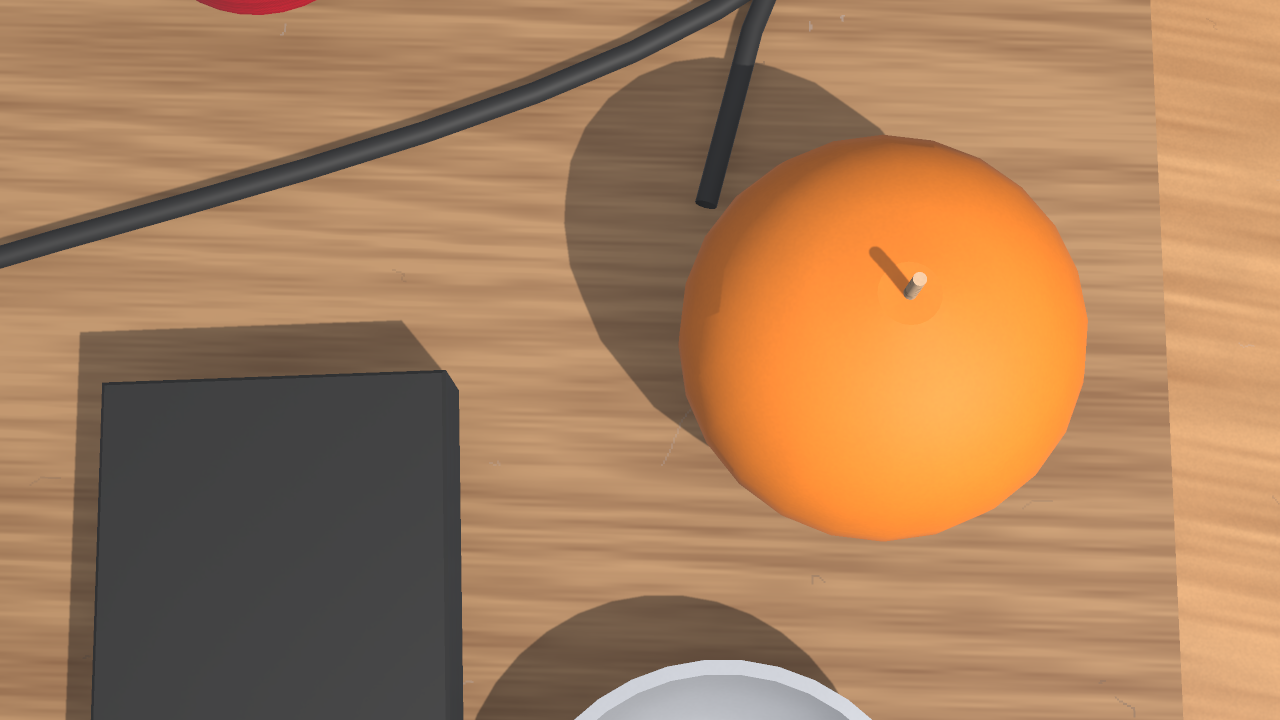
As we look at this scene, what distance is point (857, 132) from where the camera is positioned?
1.206 feet

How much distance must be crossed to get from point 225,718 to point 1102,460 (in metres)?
0.199

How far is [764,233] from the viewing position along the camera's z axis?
294 millimetres

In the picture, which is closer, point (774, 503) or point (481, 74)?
point (774, 503)

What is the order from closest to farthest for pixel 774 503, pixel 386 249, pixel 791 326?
1. pixel 791 326
2. pixel 774 503
3. pixel 386 249

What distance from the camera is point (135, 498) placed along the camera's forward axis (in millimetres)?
325

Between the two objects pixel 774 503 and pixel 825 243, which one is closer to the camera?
pixel 825 243

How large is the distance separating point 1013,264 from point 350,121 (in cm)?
16.5

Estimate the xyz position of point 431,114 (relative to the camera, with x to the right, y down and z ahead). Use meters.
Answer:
(-0.050, -0.058, 0.369)

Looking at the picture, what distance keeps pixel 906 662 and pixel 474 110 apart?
0.525ft

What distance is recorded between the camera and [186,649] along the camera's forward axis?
0.319 metres

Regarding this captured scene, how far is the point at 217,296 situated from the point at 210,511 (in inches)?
2.33

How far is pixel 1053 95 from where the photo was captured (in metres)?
0.369

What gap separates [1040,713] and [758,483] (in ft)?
0.298

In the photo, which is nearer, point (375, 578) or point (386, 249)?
point (375, 578)

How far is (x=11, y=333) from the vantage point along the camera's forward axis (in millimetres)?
358

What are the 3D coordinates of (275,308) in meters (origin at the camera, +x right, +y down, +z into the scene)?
(-0.084, -0.012, 0.359)

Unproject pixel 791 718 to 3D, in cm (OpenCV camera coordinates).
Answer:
(3.2, 7.6, 32.9)

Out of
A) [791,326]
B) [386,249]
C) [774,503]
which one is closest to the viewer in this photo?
[791,326]

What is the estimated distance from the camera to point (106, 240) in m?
0.363

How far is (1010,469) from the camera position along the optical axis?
29.4cm

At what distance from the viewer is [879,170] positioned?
0.294 m
